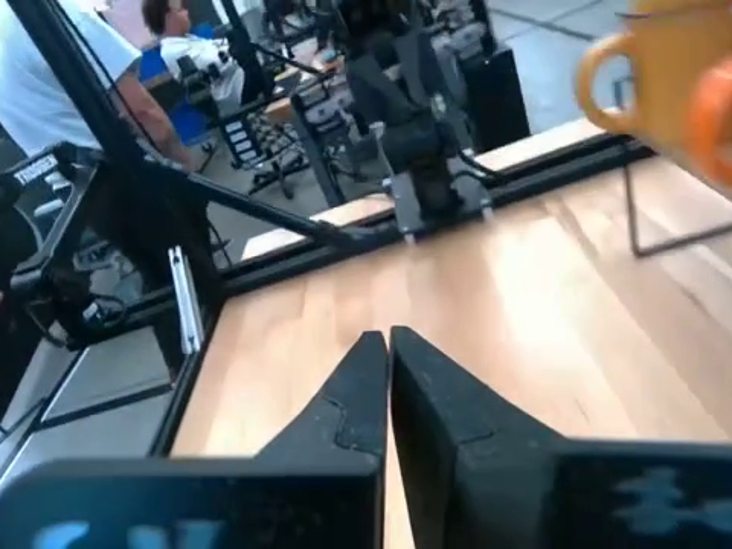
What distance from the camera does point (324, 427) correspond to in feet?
0.210

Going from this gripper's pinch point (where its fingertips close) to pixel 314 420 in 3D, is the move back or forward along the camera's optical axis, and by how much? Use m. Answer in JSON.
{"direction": "back", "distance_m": 0.044}

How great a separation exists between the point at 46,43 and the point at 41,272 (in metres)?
0.323

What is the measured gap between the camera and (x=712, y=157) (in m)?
0.264

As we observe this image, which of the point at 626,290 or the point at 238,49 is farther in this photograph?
the point at 238,49

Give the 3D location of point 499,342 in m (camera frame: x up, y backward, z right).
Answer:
(-0.066, -0.485, 0.128)

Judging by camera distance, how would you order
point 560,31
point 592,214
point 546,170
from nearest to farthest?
point 592,214, point 546,170, point 560,31

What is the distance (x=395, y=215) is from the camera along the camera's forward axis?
73.6cm

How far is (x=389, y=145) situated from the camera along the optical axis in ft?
2.000

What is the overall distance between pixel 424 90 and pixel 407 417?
43.2 cm

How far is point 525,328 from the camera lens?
1.596 ft

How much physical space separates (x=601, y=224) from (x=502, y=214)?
0.131m

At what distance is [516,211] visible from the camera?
0.667 metres

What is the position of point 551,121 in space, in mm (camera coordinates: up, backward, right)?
(822, -2711, 990)

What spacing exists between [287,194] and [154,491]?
327.2 cm

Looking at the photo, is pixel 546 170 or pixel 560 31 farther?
pixel 560 31

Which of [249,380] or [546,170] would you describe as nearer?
[249,380]

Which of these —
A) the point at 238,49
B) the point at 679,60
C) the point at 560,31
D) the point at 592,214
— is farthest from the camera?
the point at 560,31

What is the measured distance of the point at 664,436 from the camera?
355mm

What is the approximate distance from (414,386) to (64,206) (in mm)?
823

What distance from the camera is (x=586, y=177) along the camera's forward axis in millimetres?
674

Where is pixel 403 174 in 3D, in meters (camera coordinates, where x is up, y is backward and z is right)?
(0.130, -0.649, 0.048)

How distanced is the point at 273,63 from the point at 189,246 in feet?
6.670

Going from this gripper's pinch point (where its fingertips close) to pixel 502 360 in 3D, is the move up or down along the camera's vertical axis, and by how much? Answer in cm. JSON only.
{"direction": "down", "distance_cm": 6.1}

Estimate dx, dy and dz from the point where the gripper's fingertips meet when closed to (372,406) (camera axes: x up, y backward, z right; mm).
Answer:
(0, 39, -2)

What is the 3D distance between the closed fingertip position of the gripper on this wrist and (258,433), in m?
0.425

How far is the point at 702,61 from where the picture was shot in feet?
1.040
